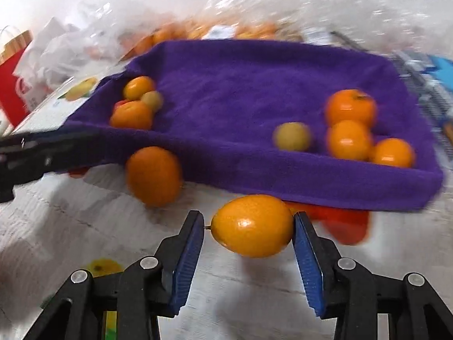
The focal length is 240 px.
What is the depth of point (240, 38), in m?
0.341
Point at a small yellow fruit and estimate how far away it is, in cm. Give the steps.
Pixel: (290, 135)
Edge pixels: (273, 136), (311, 136)
Size in pixels = 311 - 273 = 38 px
Actual size ~ 2.9 cm
Distance from the camera = focal length * actual size / size in pixels = 240 * 2.9 / 38 = 18.3 cm
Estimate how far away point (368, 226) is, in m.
0.144
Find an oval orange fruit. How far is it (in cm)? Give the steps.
Pixel: (153, 171)
Edge pixels: (151, 146), (156, 207)
Size in pixels = sqrt((156 - 151)**2 + (207 - 146)**2) = 61 px
Actual size ~ 4.1 cm
Distance from the camera = focal length * actual size / size in pixels = 240 * 4.1 / 61 = 16.1 cm
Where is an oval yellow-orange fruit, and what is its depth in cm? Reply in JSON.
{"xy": [253, 226], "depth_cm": 10.3}
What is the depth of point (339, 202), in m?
0.150
